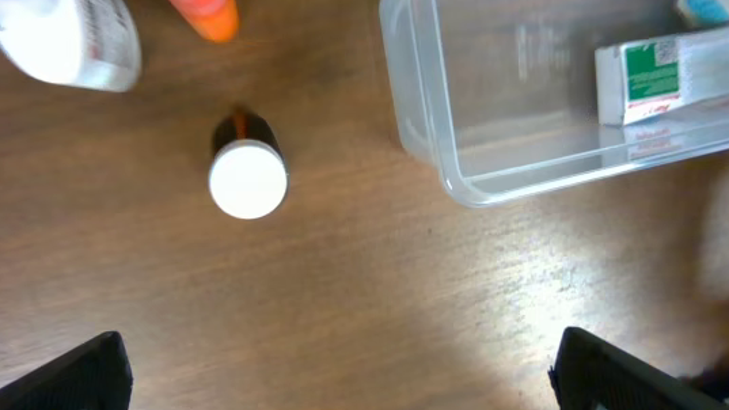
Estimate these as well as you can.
[request] Is the spot at (x=602, y=188) less than 0.2m out from the lens? Answer yes or no.
[reply] no
[request] Judging by depth only, is the spot at (x=356, y=175) nearer to the viewer than the spot at (x=34, y=11)? Answer yes or no.
[reply] no
[request] I'd like the distance from the camera to the spot at (x=488, y=352). (in m) Digits only.
[reply] 0.350
